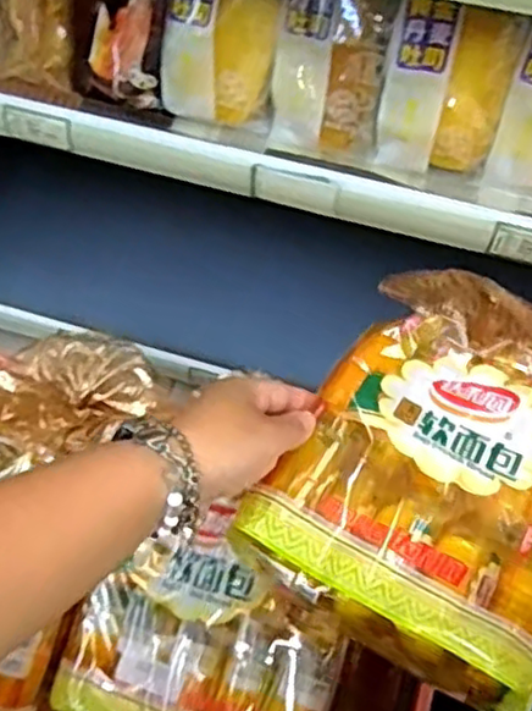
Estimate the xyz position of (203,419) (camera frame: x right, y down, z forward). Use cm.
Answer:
(-3.4, 3.5, 43.7)

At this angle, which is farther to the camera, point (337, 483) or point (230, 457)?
point (337, 483)

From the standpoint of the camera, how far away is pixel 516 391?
20.00 inches

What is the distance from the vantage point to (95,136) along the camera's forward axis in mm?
678

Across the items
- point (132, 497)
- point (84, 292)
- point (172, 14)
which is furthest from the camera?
point (84, 292)

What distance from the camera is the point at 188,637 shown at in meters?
0.561

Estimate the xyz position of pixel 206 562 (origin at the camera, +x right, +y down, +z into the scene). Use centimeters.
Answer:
(-4.2, 14.4, 56.6)

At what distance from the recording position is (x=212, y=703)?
547 millimetres

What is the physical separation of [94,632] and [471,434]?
0.301m

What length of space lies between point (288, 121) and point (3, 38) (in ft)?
0.828

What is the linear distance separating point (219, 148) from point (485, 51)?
22.0 cm

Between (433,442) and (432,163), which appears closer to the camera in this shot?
(433,442)

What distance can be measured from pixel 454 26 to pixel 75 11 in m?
0.290

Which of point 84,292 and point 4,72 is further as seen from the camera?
point 84,292

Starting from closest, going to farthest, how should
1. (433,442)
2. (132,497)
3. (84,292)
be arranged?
(132,497)
(433,442)
(84,292)

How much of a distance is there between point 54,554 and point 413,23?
1.389ft

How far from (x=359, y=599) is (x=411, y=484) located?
0.259ft

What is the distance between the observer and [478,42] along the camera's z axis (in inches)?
21.67

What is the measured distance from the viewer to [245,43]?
59.4 cm

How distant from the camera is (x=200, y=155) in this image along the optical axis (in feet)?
2.159

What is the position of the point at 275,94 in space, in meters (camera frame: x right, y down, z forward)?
(0.007, -0.204, 0.613)

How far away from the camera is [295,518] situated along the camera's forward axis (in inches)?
18.63

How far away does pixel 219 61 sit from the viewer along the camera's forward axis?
60.6 centimetres
